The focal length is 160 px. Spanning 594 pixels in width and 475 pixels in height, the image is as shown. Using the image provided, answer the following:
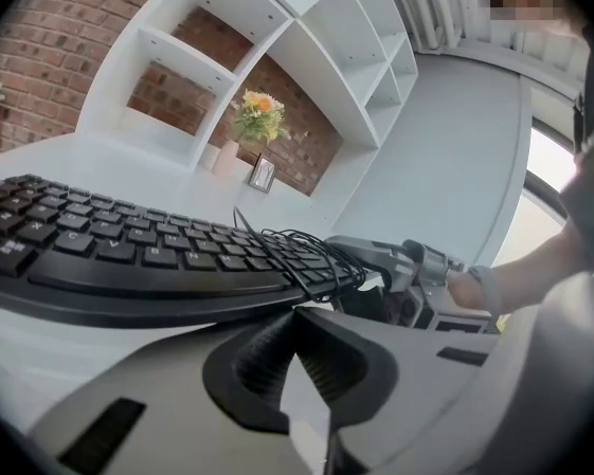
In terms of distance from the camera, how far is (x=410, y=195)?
2.751ft

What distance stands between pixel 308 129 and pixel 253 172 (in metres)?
0.427

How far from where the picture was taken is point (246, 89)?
1.569 ft

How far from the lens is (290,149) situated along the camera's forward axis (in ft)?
2.579

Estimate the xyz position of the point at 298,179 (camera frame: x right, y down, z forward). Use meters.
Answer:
(0.007, -0.357, 0.938)

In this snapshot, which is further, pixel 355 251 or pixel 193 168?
pixel 193 168

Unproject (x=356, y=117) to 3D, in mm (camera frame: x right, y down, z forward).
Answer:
(262, -517, 568)

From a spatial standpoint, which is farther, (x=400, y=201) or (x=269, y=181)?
(x=400, y=201)

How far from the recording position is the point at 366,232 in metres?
0.927

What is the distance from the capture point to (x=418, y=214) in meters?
0.791

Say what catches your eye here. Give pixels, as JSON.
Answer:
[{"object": "thin black cable", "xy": [297, 248]}]

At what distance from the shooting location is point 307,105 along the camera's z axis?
2.208ft

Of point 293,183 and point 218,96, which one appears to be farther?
point 293,183

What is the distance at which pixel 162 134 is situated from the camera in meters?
0.356

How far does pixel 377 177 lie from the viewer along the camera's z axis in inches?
38.45

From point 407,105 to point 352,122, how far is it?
0.839m

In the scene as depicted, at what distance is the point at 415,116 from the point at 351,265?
4.651 ft

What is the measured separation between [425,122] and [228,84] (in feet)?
4.273
